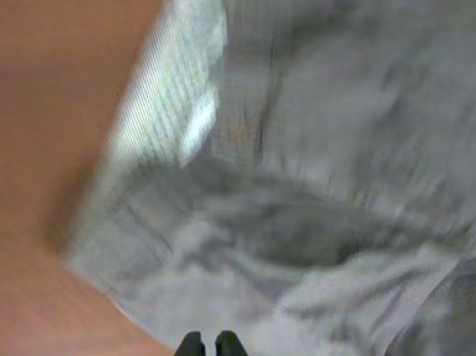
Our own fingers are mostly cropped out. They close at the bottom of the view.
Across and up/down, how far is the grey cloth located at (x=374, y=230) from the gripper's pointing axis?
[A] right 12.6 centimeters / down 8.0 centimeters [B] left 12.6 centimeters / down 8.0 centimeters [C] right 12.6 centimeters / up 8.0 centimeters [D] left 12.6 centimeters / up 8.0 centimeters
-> [A]
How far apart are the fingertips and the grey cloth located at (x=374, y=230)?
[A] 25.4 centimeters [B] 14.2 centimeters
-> [A]
